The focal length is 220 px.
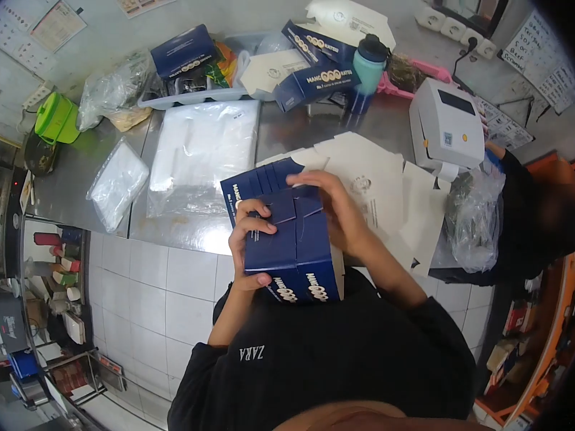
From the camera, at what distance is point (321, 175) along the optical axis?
0.819ft

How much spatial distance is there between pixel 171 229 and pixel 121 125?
0.462 meters

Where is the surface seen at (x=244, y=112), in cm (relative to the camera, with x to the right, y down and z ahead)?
(-12.0, -30.0, 58.1)

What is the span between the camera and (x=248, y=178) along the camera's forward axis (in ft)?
1.476

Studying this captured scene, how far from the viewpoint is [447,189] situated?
534 mm

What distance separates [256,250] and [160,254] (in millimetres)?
1509

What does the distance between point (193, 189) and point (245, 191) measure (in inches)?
8.33

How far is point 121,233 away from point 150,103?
1.486 feet

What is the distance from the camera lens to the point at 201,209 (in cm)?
56.2

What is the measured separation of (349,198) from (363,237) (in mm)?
61

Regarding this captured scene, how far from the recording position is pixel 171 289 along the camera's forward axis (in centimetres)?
139.9

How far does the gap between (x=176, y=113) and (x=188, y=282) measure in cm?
117.7

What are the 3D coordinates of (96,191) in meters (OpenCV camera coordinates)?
(-0.717, -0.090, 0.599)

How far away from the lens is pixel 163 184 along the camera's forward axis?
1.890 feet

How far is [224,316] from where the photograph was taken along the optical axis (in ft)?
1.081

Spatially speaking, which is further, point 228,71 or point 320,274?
point 228,71

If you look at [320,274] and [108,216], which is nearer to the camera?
[320,274]

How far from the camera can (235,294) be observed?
0.315 meters

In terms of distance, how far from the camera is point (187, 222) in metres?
0.564

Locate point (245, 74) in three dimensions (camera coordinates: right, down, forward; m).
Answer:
(-0.091, -0.330, 0.434)
